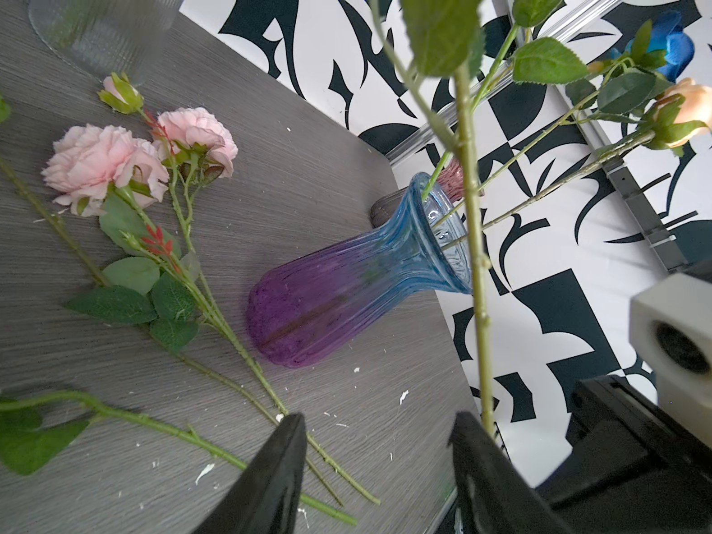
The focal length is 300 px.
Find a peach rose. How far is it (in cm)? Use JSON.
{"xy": [192, 126], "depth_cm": 29.2}
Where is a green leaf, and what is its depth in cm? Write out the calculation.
Location: (547, 62)
Endpoints: (549, 37), (551, 83)
Size in pixels = √((551 - 549)² + (83 - 37)²) = 46 px
True size ≈ 3.1 cm
Distance from the camera = focal length · true size / size in pixels = 300 · 3.1 / 46 = 20.2 cm
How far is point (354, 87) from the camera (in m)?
0.679
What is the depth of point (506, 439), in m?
0.715
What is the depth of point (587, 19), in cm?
68.4
